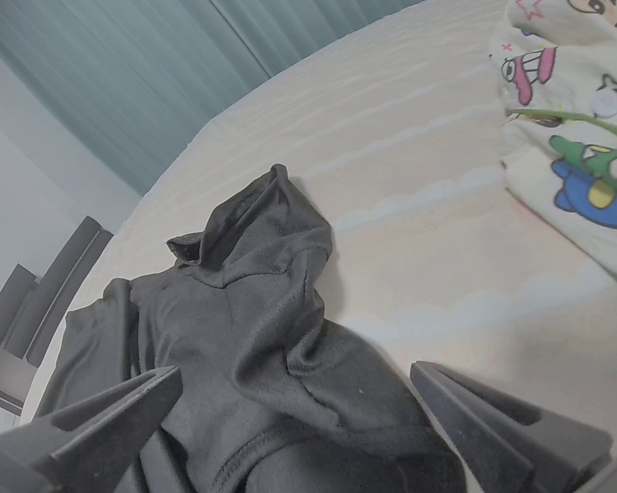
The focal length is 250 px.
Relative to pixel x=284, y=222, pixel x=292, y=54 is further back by 955 mm.
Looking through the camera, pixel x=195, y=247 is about 203 mm away.
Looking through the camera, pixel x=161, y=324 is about 192 mm away.
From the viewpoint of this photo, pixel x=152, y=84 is 1304 mm away.
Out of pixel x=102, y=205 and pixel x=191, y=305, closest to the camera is pixel x=191, y=305.
